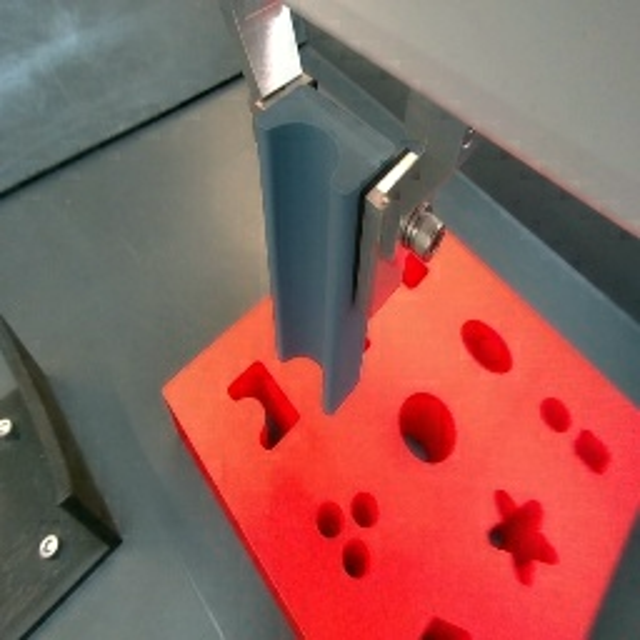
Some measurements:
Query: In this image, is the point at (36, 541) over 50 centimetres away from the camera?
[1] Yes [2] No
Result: 2
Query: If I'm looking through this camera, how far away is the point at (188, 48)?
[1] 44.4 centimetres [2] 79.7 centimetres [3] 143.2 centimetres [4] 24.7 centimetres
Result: 1
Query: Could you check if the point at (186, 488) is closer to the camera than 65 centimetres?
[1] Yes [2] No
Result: 1
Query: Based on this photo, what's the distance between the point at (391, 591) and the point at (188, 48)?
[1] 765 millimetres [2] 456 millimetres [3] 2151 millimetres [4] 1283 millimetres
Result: 2
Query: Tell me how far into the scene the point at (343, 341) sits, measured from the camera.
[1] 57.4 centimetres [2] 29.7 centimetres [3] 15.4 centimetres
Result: 3
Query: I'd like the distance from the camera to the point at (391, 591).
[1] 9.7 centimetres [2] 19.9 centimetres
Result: 2
